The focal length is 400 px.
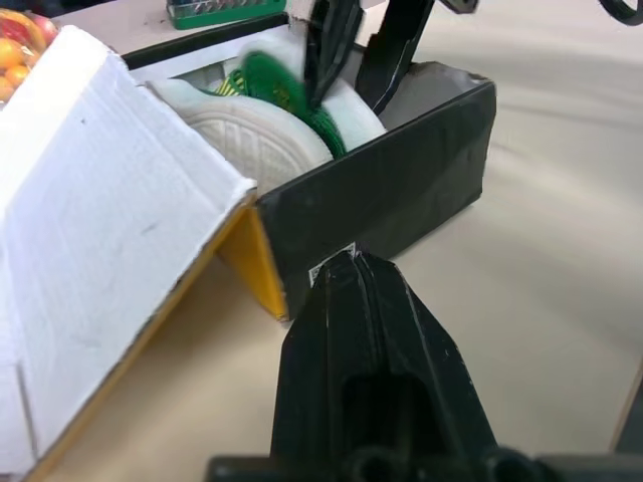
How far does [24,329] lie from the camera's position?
16.1 centimetres

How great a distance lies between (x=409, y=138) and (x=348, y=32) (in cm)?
5.8

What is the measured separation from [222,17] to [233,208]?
491 millimetres

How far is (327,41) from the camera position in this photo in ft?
0.58

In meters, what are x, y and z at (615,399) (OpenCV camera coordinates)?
(0.112, 0.060, 0.148)

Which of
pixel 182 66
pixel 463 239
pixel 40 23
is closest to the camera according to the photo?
pixel 463 239

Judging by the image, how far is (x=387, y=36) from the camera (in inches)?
8.34

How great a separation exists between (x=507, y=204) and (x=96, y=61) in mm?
238

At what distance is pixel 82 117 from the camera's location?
0.645 ft

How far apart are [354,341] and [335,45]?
6.17 inches

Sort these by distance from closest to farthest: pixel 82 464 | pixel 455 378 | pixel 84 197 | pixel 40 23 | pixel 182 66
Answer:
pixel 455 378, pixel 82 464, pixel 84 197, pixel 182 66, pixel 40 23

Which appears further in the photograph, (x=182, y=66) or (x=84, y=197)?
(x=182, y=66)

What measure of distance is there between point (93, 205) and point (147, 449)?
98 millimetres

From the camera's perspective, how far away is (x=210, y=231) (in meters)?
0.12

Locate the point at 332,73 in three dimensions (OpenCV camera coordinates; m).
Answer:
(0.005, -0.079, 0.185)

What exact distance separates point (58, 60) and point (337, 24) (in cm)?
16.2

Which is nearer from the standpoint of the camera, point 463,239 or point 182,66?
point 463,239

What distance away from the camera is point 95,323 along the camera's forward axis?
0.14m

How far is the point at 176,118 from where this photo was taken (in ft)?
0.52

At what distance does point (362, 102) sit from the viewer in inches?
7.61

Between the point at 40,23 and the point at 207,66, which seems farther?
the point at 40,23

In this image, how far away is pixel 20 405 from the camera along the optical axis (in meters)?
0.15

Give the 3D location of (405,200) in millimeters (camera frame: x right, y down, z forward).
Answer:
(39, -20, 184)
